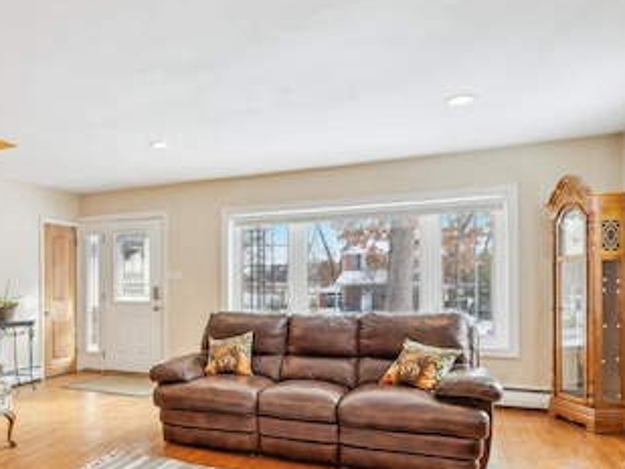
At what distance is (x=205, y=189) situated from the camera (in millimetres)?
5826

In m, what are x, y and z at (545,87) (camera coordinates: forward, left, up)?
(3.59, -1.36, 0.87)

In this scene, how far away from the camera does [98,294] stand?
6.13 m

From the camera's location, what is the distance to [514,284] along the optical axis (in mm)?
4940

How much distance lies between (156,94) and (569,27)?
219cm

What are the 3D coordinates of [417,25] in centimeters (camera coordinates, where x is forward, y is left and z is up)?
(263, -44, 96)

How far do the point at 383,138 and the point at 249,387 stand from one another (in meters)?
2.34

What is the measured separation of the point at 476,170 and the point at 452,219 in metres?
0.47

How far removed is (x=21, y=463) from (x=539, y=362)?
431 cm

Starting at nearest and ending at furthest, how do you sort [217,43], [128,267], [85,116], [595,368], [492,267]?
[217,43] < [85,116] < [595,368] < [492,267] < [128,267]

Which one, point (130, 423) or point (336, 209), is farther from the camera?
point (336, 209)

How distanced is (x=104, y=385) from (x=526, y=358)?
4.23 meters

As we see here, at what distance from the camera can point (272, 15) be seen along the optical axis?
2.41 meters

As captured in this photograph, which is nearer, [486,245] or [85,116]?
[85,116]

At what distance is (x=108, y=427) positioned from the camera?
366cm

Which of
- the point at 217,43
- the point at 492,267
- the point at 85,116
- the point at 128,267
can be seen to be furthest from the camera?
the point at 128,267

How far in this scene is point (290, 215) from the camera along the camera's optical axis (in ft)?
18.1

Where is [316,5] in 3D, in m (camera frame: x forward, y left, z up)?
(2.37, 0.02, 0.98)

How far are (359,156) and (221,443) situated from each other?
2962 millimetres

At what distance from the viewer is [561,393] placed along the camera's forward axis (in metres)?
4.57

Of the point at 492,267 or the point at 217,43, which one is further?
the point at 492,267

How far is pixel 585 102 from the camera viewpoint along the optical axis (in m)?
3.93

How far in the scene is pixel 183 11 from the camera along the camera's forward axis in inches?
90.6
